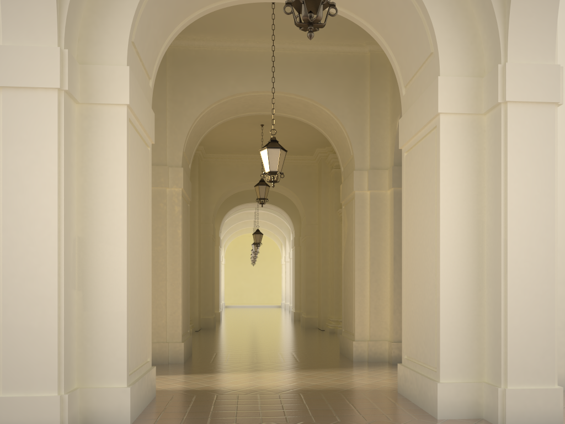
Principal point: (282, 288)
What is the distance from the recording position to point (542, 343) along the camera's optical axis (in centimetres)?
534

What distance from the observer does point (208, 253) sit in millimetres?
18364

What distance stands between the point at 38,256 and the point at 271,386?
394 centimetres

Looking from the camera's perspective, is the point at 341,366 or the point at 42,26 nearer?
the point at 42,26

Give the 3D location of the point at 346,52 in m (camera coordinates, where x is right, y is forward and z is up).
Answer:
(1.35, 10.12, 4.95)

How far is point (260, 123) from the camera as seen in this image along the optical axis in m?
14.8

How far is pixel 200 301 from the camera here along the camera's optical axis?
1822 centimetres

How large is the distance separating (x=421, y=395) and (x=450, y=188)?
258 cm

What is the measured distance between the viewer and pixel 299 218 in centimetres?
2314

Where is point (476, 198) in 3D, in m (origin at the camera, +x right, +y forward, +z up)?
(2.29, 5.70, 1.07)

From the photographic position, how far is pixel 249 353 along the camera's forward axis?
11351 millimetres

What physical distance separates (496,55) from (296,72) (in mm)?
5414

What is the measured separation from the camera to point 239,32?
9.56 m

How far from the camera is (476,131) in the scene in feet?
18.7

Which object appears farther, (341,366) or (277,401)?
(341,366)

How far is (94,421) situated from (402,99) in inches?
233

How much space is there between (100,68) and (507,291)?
16.8ft

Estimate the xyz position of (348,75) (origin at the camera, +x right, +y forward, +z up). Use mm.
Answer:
(1396, 10145, 4486)

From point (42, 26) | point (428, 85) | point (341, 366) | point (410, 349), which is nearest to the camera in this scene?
point (42, 26)

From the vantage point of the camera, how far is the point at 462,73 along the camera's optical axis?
5688mm

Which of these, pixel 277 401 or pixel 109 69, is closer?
pixel 109 69

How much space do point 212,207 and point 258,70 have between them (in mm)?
8760

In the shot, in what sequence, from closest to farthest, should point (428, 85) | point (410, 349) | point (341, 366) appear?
point (428, 85) → point (410, 349) → point (341, 366)
